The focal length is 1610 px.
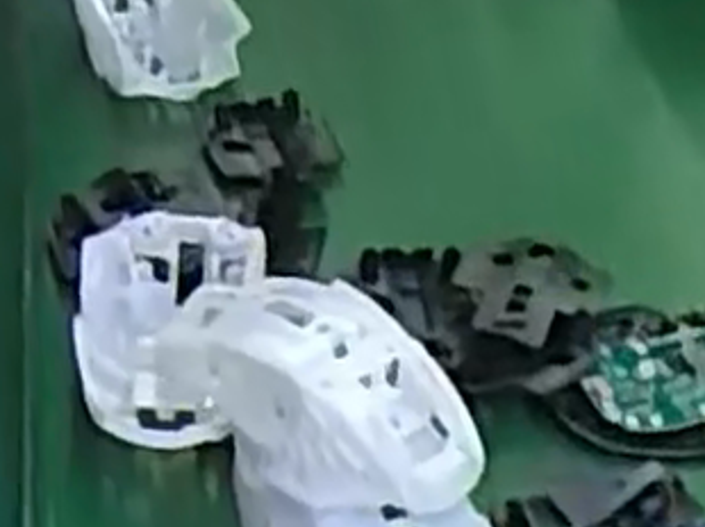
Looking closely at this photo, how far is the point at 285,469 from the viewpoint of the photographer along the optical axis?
1.643ft

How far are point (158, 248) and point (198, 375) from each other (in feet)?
0.32

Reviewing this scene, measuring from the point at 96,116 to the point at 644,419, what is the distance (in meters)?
0.29

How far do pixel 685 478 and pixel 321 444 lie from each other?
0.14 m

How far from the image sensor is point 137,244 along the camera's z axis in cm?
61.2

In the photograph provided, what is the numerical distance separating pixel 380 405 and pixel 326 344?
0.03m

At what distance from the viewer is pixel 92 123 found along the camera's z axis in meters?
0.72

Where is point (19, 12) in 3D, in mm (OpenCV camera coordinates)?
(-162, -123, 772)

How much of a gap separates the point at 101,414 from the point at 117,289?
0.291 feet

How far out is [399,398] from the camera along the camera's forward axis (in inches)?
20.15

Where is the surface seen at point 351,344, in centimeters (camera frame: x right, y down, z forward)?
(-0.1, 2.6, 51.6)

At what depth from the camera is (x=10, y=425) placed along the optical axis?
1.933ft

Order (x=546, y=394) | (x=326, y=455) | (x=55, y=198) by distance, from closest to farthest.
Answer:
(x=326, y=455) → (x=546, y=394) → (x=55, y=198)

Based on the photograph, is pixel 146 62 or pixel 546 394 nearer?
pixel 546 394

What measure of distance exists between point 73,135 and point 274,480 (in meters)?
0.24

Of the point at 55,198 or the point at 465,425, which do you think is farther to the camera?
the point at 55,198

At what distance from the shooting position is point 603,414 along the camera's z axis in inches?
22.40

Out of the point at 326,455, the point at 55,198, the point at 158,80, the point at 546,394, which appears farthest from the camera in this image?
the point at 158,80

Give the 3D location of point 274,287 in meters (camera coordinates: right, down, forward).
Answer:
(-0.027, 0.008, 0.556)

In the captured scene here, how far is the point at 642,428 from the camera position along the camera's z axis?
1.866ft

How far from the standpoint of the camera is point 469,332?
59.3cm

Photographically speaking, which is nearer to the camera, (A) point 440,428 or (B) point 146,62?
(A) point 440,428

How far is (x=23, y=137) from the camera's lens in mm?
676
